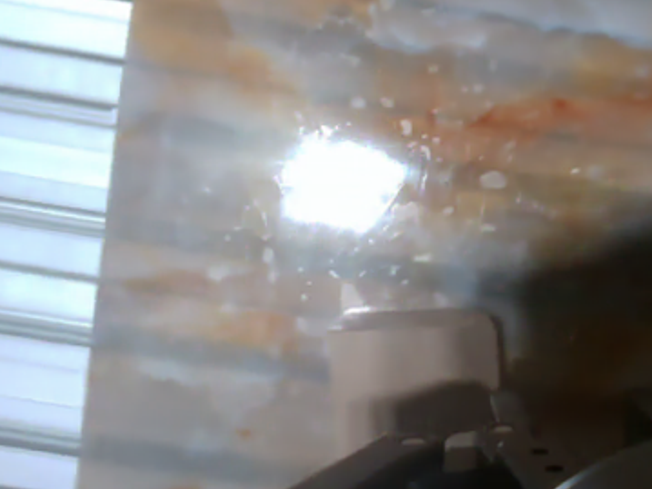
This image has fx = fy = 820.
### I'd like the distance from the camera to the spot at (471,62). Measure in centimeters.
34.1 centimeters

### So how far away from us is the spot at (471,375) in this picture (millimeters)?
281 millimeters

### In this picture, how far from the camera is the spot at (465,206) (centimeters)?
34.2 centimeters

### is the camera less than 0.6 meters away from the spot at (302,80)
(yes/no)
yes

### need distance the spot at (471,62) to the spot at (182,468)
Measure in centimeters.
20.8 centimeters

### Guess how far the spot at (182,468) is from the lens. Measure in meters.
0.355 meters

